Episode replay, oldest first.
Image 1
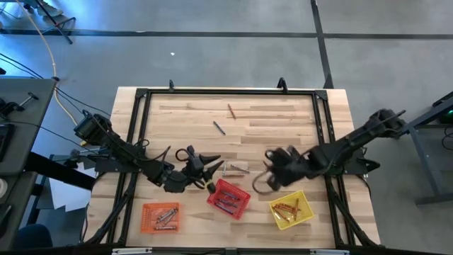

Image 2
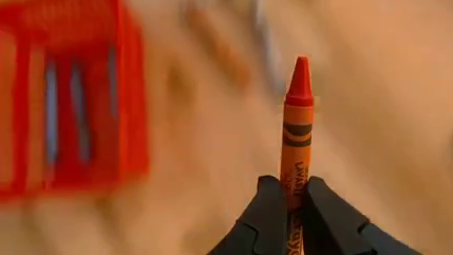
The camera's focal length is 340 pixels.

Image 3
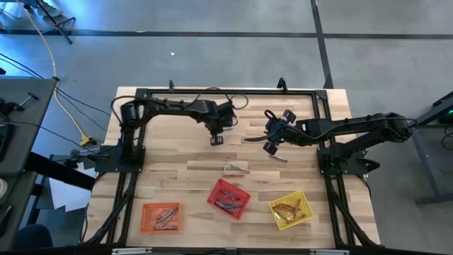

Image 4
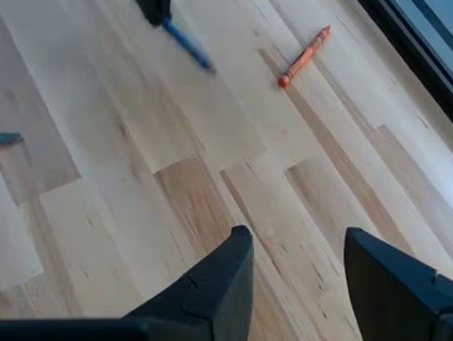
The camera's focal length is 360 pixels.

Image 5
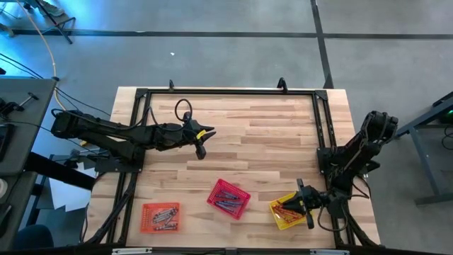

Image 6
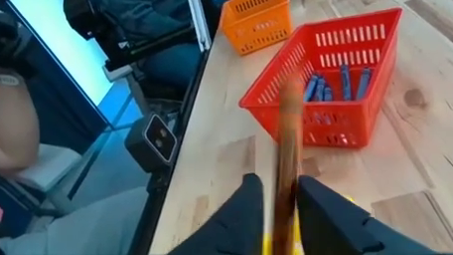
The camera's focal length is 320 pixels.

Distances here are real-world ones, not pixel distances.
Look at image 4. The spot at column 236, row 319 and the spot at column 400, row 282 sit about 34mm from each other.
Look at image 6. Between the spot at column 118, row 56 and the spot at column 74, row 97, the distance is 1966mm.
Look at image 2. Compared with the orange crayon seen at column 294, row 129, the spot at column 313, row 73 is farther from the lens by 166mm.
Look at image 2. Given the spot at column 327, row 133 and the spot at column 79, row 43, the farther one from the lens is the spot at column 79, row 43.
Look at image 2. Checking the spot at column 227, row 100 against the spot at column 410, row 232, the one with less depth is the spot at column 410, row 232.
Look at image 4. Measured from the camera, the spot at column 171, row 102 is 302mm away.
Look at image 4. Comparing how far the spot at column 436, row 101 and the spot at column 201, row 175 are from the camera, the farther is the spot at column 436, row 101.
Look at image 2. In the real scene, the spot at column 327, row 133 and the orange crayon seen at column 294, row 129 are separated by 163mm, point to point.
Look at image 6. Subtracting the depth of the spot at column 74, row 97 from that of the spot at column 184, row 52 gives -1168mm.
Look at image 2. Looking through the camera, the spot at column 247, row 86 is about 267mm away.
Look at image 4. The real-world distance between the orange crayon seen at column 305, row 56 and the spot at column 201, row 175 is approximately 151mm.
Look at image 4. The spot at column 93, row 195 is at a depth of 265mm.
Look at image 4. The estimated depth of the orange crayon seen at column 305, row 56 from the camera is 332mm.
